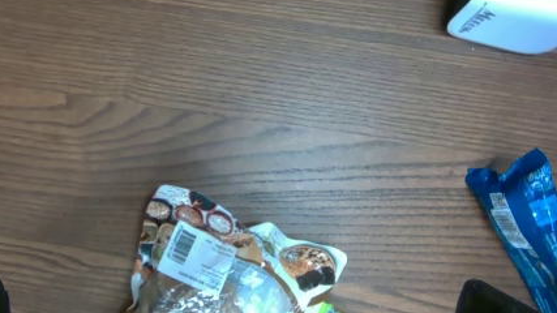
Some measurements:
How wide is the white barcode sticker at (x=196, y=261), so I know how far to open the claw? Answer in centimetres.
~4.7 centimetres
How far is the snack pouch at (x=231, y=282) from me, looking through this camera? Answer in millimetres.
~303 millimetres
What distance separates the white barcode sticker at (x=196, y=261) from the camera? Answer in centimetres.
~30.5 centimetres
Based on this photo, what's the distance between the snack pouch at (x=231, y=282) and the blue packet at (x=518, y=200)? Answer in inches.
~8.6 inches
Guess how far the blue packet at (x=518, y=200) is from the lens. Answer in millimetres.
~309 millimetres
